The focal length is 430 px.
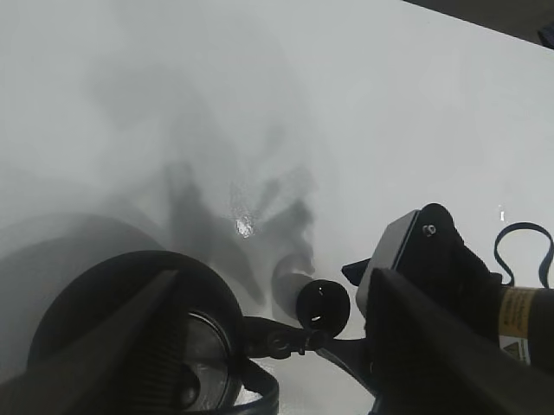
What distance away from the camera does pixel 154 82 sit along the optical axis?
34.1 cm

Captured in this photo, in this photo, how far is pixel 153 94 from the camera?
1.114 feet

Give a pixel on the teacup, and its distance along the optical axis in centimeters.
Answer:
[323,305], 38.3 centimeters

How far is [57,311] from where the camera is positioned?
25.5 centimetres

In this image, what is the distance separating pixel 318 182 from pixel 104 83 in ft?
0.70

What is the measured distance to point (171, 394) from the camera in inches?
3.43

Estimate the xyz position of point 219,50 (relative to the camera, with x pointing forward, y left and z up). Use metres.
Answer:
(0.373, 0.049, 0.121)

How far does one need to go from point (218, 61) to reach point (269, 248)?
172 millimetres

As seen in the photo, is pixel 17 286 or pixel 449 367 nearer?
pixel 449 367

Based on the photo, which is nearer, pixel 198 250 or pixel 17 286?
pixel 17 286

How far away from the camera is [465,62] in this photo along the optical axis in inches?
22.39

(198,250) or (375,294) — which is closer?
(375,294)

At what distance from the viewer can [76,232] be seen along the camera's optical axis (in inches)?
11.98

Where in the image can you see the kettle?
(198, 290)

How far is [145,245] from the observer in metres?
0.33

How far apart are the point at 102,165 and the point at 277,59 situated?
0.19 metres

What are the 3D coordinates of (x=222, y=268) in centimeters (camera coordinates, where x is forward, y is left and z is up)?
(36.3, 4.4, -6.8)

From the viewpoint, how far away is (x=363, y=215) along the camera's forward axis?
0.45 meters

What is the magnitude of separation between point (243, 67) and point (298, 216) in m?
0.15
